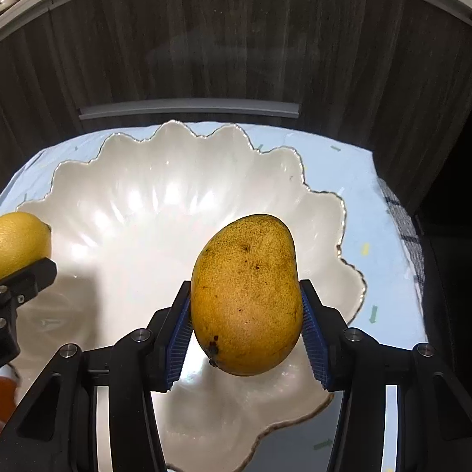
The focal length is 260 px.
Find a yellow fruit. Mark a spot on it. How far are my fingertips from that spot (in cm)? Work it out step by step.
Where the fingertips would meet: pixel (247, 289), depth ≈ 12.9 cm
Yellow fruit: pixel (245, 284), depth ≈ 9.1 cm
Forward = object depth - fingertip depth = 9.1 - 12.9 = -3.8 cm
Right of the fingertips ≈ -0.1 cm
Down from the fingertips ≈ -1.3 cm
Straight-line distance = √(forward² + right² + down²) = √((-3.8)² + (-0.1)² + (-1.3)²) = 4.0 cm
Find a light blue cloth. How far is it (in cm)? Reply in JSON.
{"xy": [335, 166], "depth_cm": 28.0}
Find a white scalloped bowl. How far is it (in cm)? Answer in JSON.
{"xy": [133, 215], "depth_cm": 23.8}
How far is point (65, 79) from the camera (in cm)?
45.9
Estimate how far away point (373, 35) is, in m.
0.344
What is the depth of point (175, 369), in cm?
7.1
